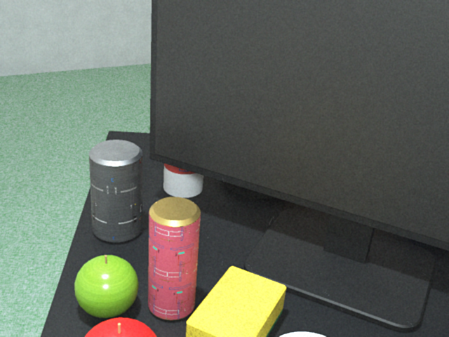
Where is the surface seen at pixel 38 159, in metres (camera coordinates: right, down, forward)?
(-0.748, -0.038, 2.365)

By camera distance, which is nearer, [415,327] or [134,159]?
[415,327]

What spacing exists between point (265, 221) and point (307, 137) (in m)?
0.18

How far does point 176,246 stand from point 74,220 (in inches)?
58.89

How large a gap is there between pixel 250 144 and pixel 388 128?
0.17 metres

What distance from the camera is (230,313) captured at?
612mm

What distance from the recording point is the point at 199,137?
2.519 feet

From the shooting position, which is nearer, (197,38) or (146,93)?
(197,38)

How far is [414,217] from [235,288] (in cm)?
22.5

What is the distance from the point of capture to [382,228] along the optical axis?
2.321ft

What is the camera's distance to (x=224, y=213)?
848 millimetres

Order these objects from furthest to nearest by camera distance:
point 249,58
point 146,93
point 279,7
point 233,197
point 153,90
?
point 146,93, point 233,197, point 153,90, point 249,58, point 279,7

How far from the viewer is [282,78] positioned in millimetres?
682

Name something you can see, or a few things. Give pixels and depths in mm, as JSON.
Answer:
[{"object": "can", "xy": [116, 190], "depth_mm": 723}]

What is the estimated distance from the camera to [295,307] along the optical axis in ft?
2.25

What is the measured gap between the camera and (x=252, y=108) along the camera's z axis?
0.71 metres

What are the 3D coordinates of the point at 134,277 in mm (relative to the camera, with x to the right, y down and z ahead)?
(-98, 119, 639)

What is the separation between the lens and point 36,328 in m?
1.57
